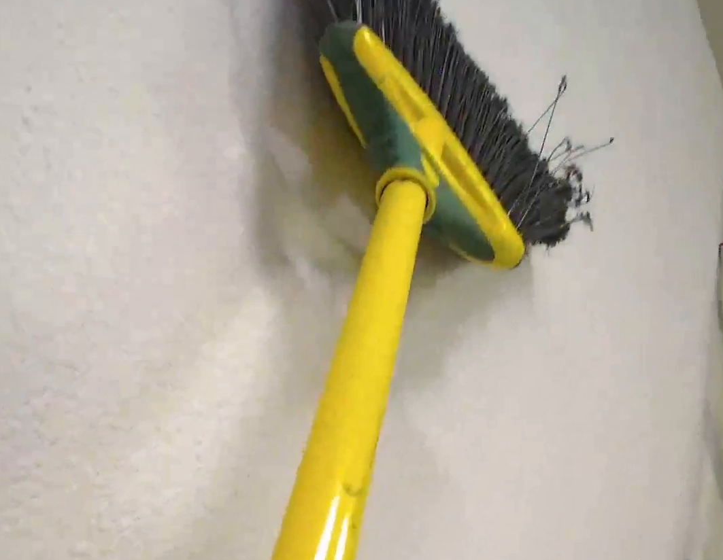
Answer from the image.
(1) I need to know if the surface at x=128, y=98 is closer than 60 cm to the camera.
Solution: Yes
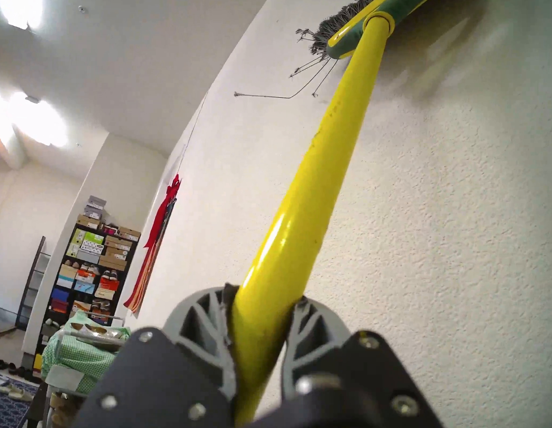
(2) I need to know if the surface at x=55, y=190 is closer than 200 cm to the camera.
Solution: No
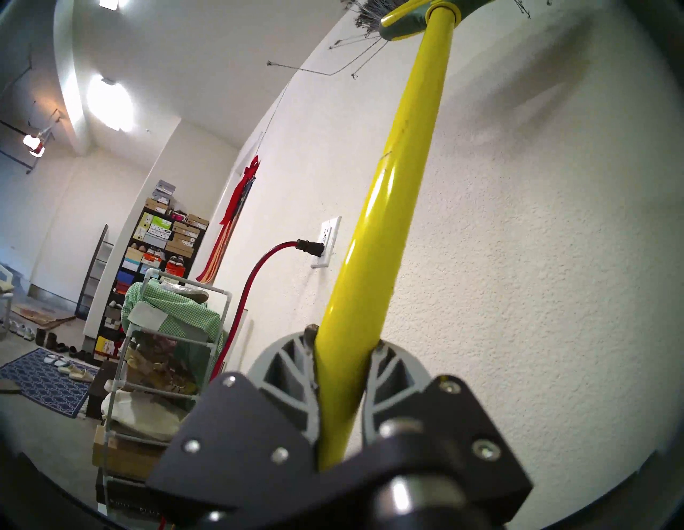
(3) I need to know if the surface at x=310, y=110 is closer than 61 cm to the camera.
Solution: No
